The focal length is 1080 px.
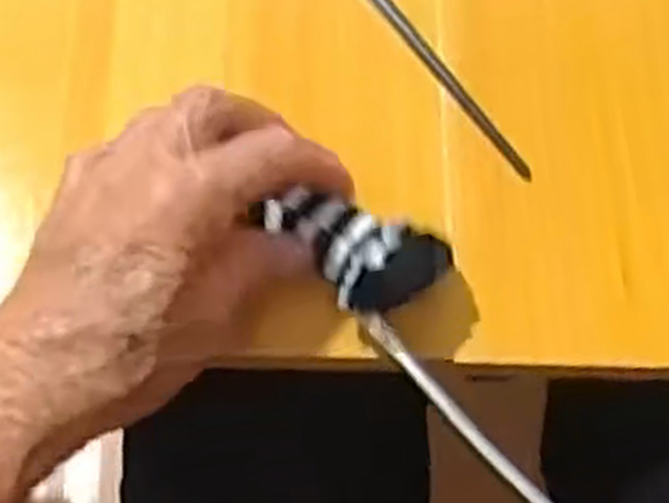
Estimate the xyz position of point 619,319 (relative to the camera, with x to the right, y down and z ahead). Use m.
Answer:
(0.101, 0.024, 0.389)

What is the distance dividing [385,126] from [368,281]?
3.29 inches

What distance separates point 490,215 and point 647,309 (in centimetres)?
6.5

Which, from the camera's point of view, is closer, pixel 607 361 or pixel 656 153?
pixel 607 361

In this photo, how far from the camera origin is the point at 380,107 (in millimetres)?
425

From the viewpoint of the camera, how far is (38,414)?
0.980 ft

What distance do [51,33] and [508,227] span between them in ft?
0.654

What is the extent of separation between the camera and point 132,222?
324 millimetres

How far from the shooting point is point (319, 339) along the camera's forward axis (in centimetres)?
38.1

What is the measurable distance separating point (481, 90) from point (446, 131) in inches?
1.12

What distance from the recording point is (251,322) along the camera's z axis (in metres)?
0.366

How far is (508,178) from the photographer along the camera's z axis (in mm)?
414

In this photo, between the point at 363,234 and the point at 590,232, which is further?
the point at 590,232

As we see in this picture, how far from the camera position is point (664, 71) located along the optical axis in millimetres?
442

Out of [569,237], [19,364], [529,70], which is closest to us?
[19,364]

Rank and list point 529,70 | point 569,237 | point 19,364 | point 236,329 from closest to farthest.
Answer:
point 19,364 → point 236,329 → point 569,237 → point 529,70

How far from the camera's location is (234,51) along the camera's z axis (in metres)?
0.432

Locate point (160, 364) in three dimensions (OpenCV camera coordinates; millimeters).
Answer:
(-52, 34, 321)

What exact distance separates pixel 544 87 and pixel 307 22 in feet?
0.329

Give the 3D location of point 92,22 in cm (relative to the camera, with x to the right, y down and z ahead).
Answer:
(-9.9, -9.4, 43.7)

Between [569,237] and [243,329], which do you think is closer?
[243,329]

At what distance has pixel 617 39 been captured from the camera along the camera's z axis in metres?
0.451

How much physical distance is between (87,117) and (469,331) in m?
0.168
